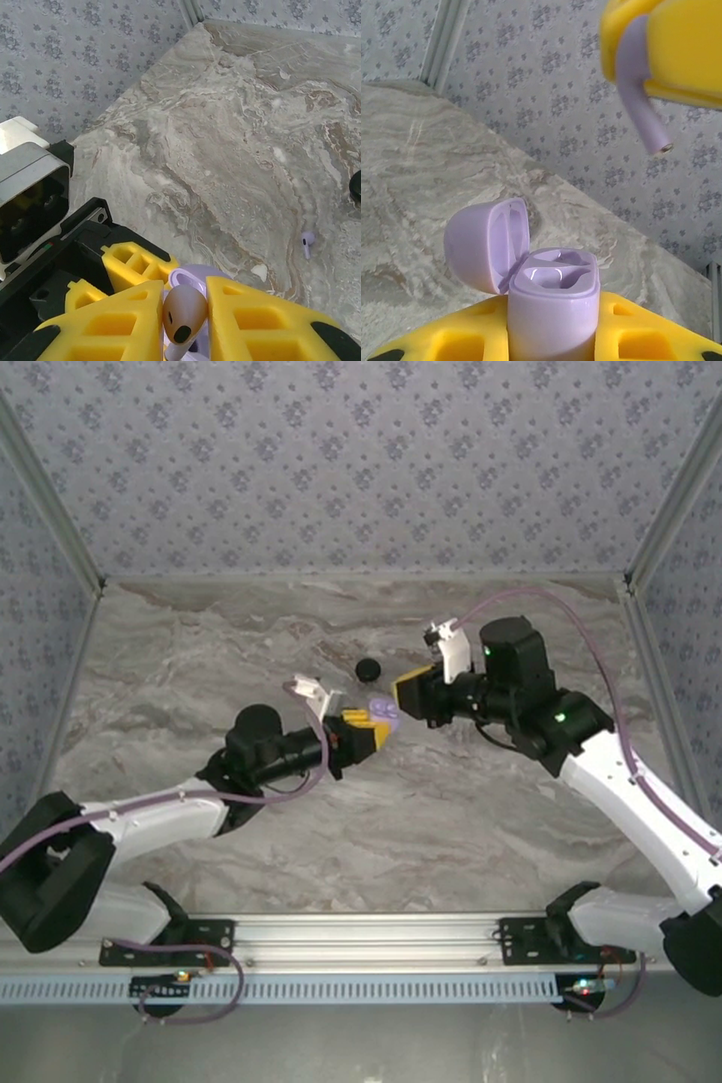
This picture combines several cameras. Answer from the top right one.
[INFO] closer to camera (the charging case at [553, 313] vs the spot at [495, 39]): The charging case at [553, 313]
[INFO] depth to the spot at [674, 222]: 0.669 meters
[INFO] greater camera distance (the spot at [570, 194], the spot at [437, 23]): The spot at [437, 23]
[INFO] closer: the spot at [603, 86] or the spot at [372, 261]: The spot at [372, 261]
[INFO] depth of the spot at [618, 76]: 0.084 meters
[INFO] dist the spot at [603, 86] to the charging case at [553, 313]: 0.638 meters
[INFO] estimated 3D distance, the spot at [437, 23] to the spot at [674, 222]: 0.647 meters
